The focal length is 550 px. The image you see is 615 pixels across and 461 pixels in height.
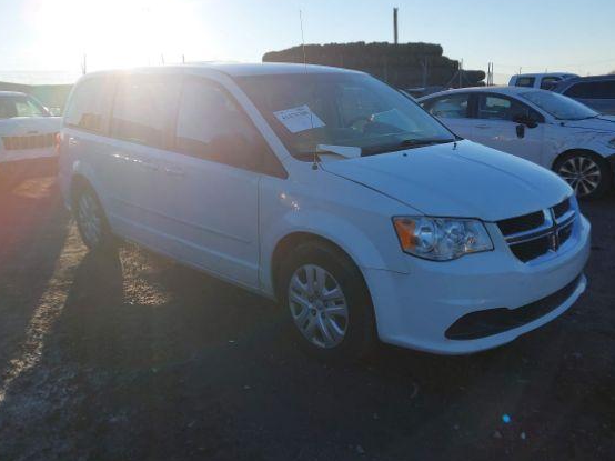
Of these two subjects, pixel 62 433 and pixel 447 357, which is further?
pixel 447 357

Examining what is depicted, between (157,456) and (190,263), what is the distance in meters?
1.81

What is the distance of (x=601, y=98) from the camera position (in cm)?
1048

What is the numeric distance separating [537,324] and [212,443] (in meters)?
1.82

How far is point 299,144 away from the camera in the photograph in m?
3.44

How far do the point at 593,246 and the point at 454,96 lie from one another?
3.75 m

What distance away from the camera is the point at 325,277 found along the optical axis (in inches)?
123

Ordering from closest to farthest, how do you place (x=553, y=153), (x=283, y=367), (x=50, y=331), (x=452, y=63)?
1. (x=283, y=367)
2. (x=50, y=331)
3. (x=553, y=153)
4. (x=452, y=63)

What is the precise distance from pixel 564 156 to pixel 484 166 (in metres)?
4.62

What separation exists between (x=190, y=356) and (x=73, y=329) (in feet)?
3.45

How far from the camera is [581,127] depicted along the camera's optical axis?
284 inches

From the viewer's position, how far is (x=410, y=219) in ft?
9.16

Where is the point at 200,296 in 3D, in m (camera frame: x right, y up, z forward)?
(-0.86, -0.53, 4.45)

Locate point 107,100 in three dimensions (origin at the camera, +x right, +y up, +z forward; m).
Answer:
(-1.87, 1.21, 5.10)

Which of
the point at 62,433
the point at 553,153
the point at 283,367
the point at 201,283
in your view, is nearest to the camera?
the point at 62,433

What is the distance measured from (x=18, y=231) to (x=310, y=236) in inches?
194

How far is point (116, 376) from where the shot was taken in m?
3.31

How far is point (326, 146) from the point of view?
3.40 metres

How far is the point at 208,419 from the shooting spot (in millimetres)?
2865

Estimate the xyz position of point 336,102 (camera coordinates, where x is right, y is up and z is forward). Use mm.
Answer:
(221, 958, 4102)

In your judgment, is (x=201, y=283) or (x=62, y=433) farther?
(x=201, y=283)

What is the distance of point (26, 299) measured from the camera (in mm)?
4571

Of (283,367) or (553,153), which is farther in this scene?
(553,153)
